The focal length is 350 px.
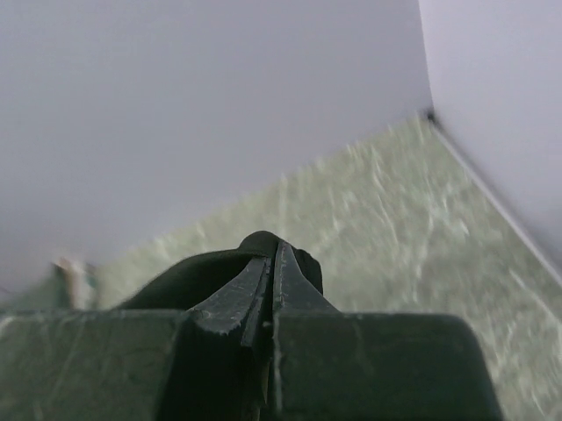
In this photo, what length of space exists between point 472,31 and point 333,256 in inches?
16.10

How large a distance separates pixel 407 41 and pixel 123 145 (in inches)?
22.79

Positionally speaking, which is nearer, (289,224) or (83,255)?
(289,224)

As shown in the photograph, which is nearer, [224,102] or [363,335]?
[363,335]

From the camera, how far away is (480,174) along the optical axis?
2.121 feet

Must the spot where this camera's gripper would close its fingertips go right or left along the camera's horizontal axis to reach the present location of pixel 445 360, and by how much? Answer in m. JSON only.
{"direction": "right", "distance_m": 0.019}

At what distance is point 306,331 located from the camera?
33mm

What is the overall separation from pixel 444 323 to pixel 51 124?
75.6 centimetres

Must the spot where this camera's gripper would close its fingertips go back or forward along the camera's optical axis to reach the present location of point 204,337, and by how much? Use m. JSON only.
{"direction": "back", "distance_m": 0.107}

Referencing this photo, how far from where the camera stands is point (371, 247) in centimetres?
61.5

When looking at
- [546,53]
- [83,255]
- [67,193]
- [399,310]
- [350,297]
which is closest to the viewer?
[546,53]

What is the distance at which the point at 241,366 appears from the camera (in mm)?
56

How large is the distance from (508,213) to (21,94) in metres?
0.829

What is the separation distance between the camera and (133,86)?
1.970ft

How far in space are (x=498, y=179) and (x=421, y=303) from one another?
0.257 metres

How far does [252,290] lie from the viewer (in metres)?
0.092

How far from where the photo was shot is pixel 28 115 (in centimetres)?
60.1

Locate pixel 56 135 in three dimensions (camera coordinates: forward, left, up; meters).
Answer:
(0.638, 0.432, 0.137)

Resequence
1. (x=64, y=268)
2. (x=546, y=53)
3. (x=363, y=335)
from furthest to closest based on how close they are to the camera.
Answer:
(x=64, y=268)
(x=546, y=53)
(x=363, y=335)

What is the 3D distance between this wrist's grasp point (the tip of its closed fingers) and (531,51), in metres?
0.402

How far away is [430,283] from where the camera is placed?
21.18 inches

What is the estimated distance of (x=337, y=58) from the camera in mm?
633

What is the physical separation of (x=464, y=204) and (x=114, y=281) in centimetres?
79.4

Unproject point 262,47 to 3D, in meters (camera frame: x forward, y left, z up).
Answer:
(0.595, 0.043, 0.279)

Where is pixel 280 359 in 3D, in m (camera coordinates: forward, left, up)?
(0.031, 0.001, -0.014)

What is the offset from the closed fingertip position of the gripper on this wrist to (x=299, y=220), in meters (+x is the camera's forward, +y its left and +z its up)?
(0.568, -0.028, -0.006)

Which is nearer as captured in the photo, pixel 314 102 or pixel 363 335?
pixel 363 335
